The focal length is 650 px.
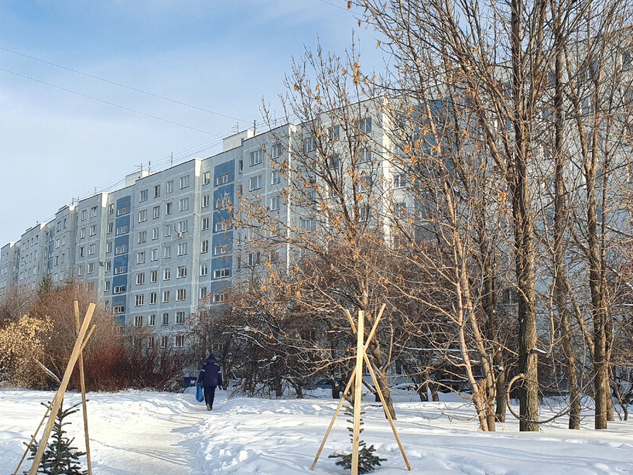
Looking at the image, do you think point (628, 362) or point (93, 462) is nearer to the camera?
point (93, 462)

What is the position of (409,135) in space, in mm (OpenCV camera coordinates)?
(1811, -1992, 12907)

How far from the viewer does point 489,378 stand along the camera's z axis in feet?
39.2

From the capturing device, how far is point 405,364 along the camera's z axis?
2311cm

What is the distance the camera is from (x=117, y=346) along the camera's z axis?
2935cm

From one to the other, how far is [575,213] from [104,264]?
61963mm

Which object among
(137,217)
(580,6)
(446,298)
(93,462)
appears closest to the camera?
(93,462)

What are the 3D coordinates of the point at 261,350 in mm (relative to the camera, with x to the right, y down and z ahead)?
(-2328, 4752, 26824)

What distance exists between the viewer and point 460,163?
12360 mm

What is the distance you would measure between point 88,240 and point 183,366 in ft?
149

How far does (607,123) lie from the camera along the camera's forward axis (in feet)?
44.9

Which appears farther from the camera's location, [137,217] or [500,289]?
[137,217]

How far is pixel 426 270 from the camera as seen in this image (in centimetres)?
1227

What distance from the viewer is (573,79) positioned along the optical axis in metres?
12.6

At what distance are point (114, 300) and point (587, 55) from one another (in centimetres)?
6051

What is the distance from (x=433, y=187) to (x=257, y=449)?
5717mm

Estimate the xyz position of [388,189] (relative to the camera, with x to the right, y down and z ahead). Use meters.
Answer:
(1.45, -0.98, 13.32)

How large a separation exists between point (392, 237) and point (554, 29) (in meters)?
5.37

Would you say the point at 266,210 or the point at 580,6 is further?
the point at 266,210

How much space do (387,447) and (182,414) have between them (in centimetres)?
1186

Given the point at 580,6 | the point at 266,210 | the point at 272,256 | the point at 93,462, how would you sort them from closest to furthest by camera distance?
the point at 93,462, the point at 580,6, the point at 266,210, the point at 272,256

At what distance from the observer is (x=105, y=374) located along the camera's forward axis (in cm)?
2758

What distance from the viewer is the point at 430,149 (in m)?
12.8
